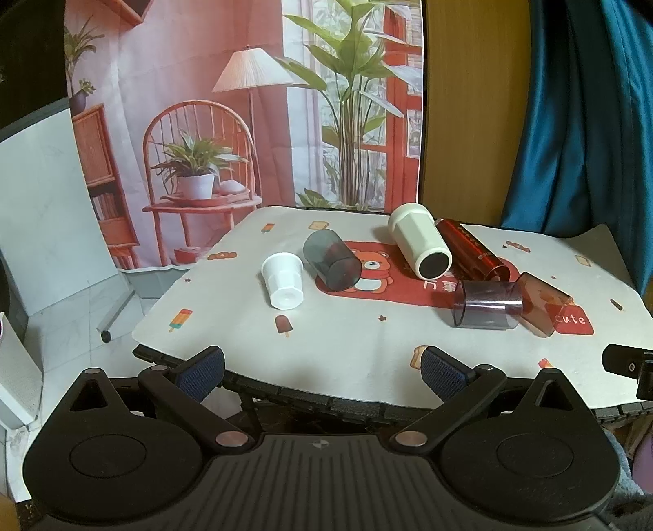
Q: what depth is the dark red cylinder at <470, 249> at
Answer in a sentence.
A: The dark red cylinder at <470, 249> sits 48.2 cm from the camera.
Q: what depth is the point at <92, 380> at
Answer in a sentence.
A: The point at <92, 380> sits 7.4 cm from the camera.
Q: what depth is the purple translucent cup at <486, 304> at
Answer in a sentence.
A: The purple translucent cup at <486, 304> sits 36.8 cm from the camera.
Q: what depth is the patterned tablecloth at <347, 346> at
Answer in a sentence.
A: The patterned tablecloth at <347, 346> sits 39.1 cm from the camera.
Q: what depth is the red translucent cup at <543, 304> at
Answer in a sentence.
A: The red translucent cup at <543, 304> sits 36.0 cm from the camera.
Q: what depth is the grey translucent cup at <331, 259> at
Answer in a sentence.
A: The grey translucent cup at <331, 259> sits 46.0 cm from the camera.
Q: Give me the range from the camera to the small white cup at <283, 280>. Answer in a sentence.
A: The distance from the camera to the small white cup at <283, 280> is 43.2 cm.
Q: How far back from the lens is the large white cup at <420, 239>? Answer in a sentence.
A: As far as I can tell, the large white cup at <420, 239> is 48.1 cm from the camera.
